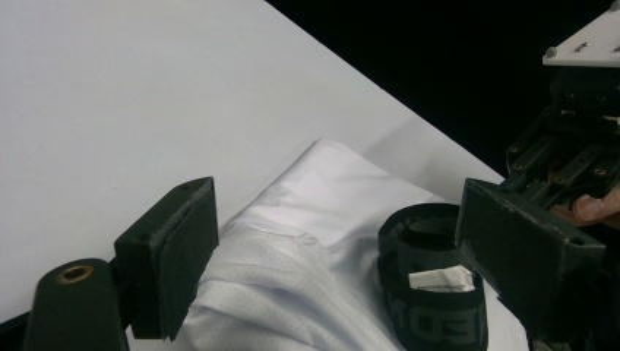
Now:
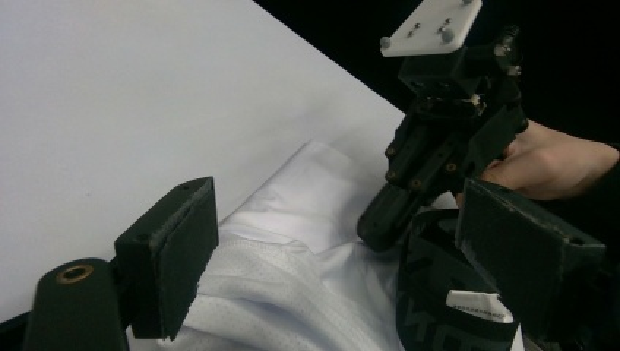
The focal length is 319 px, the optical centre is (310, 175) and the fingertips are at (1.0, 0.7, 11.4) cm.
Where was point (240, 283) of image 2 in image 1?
[255, 270]
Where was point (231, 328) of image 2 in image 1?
[247, 310]
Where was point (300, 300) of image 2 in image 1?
[311, 287]
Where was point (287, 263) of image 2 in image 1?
[298, 254]
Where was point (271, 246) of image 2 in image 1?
[283, 238]
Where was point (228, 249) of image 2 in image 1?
[244, 240]
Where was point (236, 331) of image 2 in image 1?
[251, 313]
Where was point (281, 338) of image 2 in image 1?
[293, 321]
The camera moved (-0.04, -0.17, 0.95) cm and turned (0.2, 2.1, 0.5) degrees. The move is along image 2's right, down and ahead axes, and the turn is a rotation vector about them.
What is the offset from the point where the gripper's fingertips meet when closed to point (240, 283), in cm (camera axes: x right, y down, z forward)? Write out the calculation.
Same point in image 1: (255, 270)
Lens distortion: small
Corrected for the turn = (255, 270) rotated by (-0.2, -2.1, -0.5) degrees = (244, 272)
Parallax in y = 272 - 283 = -11 px
Pixels from centre = 272 - 175 = 97 px
Depth = (focal length * move down - pixels from centre * move ahead) / parallax = (319 * (-0.17) - 97 * 0.95) / (-11) = (-54.23 - 92.15) / (-11) = -146.38 / (-11) = 13.3 cm
Right of the camera = (x - centre x) * depth / focal length = (240 - 310) * 13.3 / 319 = -2.9 cm
Down from the camera = (y - centre y) * depth / focal length = (283 - 175) * 13.3 / 319 = 4.5 cm
From the fingertips = (right, down, depth) - fingertips = (-2.9, 4.5, 13.3) - (1.0, 0.7, 11.4) = (-3.9, 3.8, 1.9) cm
Is that point where the fingertips would close? no
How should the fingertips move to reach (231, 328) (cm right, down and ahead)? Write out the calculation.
Same point in image 1: (247, 310)
Lens distortion: small
Corrected for the turn = (247, 310) rotated by (-0.2, -2.1, -0.5) degrees = (236, 313)
Parallax in y = 313 - 328 = -15 px
Pixels from centre = 313 - 175 = 138 px
Depth = (focal length * move down - pixels from centre * move ahead) / parallax = (319 * (-0.17) - 138 * 0.95) / (-15) = (-54.23 - 131.1) / (-15) = -185.33 / (-15) = 12.4 cm
Right of the camera = (x - centre x) * depth / focal length = (231 - 310) * 12.4 / 319 = -3.1 cm
Down from the camera = (y - centre y) * depth / focal length = (328 - 175) * 12.4 / 319 = 5.9 cm
From the fingertips = (right, down, depth) - fingertips = (-3.1, 5.9, 12.4) - (1.0, 0.7, 11.4) = (-4.1, 5.2, 1.0) cm
Is that point where the fingertips would close? no
